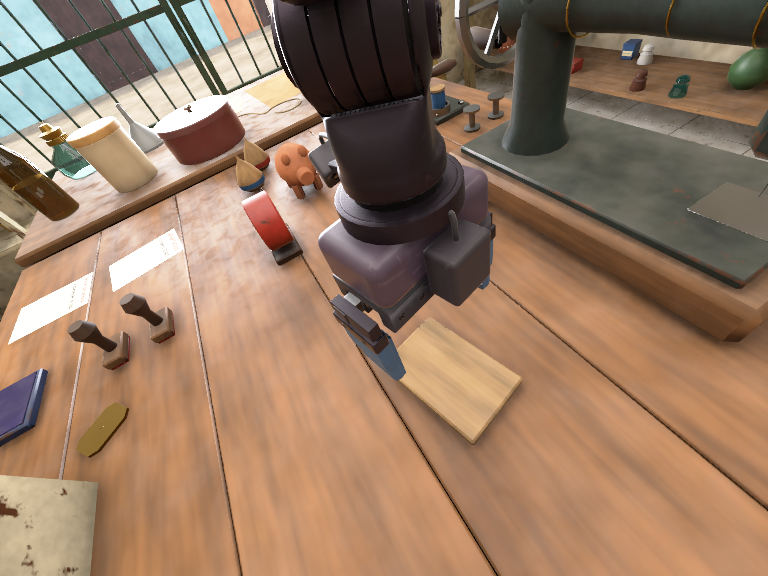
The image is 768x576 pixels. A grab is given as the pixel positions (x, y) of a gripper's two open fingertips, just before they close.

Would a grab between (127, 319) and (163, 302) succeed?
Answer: Yes

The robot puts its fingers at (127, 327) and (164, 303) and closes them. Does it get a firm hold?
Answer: Yes

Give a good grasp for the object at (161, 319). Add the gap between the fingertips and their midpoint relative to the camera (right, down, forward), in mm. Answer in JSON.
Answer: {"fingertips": [[129, 320], [161, 303]], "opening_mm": 47, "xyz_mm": [-338, 34, 462]}

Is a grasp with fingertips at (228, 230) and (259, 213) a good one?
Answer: No

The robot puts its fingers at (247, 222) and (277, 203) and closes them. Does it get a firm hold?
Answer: Yes

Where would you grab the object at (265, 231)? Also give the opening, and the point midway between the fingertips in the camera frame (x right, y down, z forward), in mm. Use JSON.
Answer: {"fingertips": [[248, 229], [285, 210]], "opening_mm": 61, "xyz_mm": [-177, -103, 494]}

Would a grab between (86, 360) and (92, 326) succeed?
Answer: Yes

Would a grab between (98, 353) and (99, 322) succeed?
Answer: Yes

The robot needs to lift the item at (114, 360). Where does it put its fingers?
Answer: [[80, 347], [113, 328]]

